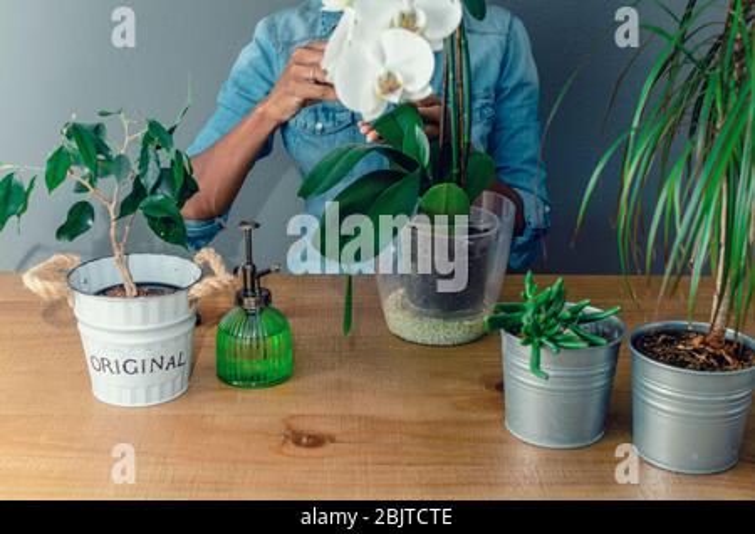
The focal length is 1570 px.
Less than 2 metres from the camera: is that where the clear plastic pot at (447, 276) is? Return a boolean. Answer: True
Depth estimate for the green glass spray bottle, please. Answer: 1.44 metres or so.
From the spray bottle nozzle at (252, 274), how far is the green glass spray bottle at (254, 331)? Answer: That's roughly 0.05 metres.
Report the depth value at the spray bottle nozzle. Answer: The camera is 1.43 metres from the spray bottle nozzle.
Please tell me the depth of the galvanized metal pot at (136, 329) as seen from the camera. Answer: It's about 1.38 metres away.
